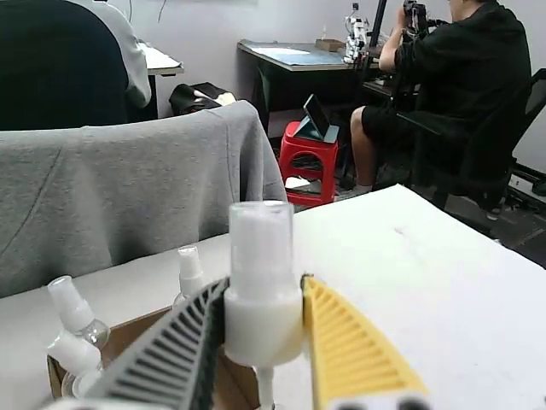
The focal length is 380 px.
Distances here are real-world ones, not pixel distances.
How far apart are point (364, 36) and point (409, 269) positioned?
1920mm

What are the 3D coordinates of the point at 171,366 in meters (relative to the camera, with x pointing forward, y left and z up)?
(0.084, 0.022, -0.034)

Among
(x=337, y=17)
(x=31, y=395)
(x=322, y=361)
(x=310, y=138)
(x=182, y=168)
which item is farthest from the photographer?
(x=337, y=17)

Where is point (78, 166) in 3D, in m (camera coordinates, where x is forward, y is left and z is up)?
(0.461, 0.233, 0.050)

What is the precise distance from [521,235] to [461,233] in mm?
1535

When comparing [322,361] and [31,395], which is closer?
[322,361]

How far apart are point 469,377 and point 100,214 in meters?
0.480

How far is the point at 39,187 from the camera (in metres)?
0.451

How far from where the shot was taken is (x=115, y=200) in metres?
0.509

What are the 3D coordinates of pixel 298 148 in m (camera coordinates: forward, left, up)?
(1.846, -0.116, 0.285)

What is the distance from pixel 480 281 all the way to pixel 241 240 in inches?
21.05

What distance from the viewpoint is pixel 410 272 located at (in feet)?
1.830

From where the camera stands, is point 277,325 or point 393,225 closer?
point 277,325

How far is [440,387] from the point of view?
1.335 ft

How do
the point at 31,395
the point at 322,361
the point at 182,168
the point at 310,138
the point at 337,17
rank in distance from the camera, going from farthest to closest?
the point at 337,17, the point at 310,138, the point at 182,168, the point at 31,395, the point at 322,361

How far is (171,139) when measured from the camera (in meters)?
0.508

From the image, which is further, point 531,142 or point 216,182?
point 531,142

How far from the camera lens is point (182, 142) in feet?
1.693

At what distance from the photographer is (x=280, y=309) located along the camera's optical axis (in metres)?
0.108

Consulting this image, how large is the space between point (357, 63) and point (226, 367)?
1.982 m

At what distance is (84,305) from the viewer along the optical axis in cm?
31.5

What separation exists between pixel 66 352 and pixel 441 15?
2.756m

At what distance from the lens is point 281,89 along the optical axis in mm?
2205
